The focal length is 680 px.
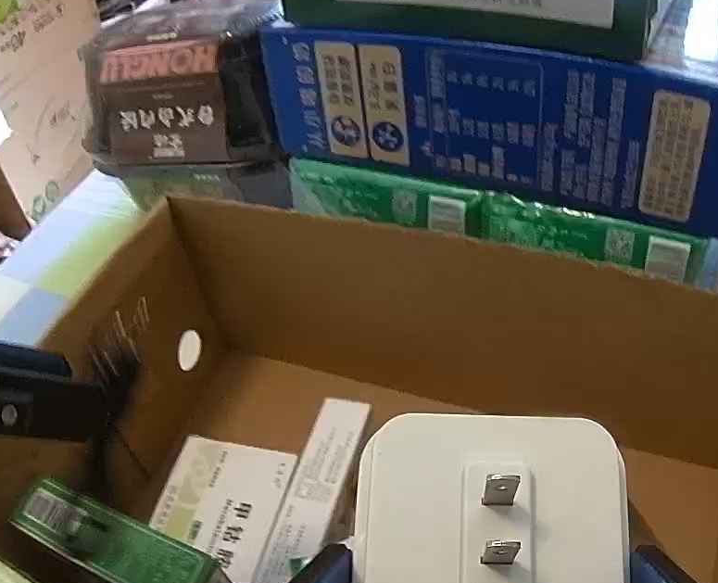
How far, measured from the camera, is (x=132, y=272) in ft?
1.19

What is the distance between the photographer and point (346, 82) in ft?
1.28

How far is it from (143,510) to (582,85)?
323 mm

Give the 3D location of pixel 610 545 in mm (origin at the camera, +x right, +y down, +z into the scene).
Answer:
(43, 44, 109)

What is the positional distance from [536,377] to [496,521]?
242 mm

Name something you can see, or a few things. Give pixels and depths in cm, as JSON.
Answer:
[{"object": "green packet", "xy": [113, 539], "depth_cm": 27.7}, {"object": "blue box", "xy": [511, 122], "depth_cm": 35.4}, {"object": "white plug adapter", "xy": [493, 549], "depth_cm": 10.9}]

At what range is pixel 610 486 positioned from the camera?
0.12m

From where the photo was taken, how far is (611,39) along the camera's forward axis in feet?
0.97

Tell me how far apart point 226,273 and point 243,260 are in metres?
0.02

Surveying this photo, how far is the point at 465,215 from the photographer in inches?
15.89

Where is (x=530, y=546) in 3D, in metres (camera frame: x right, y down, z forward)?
(0.029, 0.044, 0.111)

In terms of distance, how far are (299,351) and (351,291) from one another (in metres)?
0.08

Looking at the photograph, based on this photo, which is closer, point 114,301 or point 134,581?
point 134,581

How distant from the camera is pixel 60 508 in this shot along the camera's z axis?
0.29 meters

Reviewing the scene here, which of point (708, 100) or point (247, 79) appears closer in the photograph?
point (708, 100)

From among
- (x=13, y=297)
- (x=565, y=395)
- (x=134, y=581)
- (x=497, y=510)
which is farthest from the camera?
(x=13, y=297)

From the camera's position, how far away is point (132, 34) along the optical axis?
46.5 cm

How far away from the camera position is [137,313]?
1.216 feet
